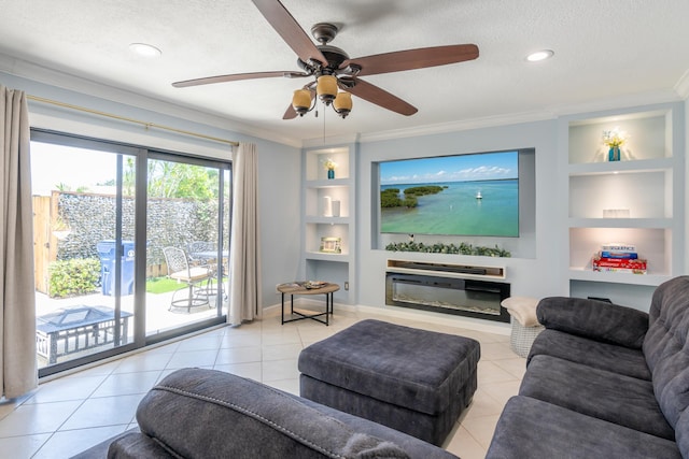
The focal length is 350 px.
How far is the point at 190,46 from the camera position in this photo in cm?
241

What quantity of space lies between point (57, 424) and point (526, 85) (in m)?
4.33

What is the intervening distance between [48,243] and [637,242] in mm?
5445

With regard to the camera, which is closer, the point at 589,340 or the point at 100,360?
the point at 589,340

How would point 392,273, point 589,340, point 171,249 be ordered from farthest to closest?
point 392,273 → point 171,249 → point 589,340

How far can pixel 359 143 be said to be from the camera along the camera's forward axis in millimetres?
4953

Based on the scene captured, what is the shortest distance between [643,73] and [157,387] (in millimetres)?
3827

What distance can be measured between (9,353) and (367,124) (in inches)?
154

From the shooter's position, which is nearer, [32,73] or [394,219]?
[32,73]

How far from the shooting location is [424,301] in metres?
4.57

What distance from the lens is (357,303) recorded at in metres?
4.98

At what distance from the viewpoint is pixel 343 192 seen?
5.34 metres

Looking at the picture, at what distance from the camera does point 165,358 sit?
10.9 feet

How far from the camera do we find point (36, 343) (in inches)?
104

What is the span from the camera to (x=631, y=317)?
7.47 ft

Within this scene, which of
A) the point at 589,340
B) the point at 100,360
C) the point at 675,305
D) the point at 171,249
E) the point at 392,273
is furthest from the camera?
the point at 392,273

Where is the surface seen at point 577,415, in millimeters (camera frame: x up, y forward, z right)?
(-763, 1440, 955)

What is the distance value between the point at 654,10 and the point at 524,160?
84.3 inches

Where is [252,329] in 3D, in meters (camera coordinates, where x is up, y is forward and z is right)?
(-1.19, 4.18, -1.09)

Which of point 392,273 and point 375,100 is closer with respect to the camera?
point 375,100

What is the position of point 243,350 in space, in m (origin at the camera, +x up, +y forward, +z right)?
(-1.21, 3.50, -1.00)

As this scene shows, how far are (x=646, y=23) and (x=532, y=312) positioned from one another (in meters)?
2.38

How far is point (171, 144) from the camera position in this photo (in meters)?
3.66
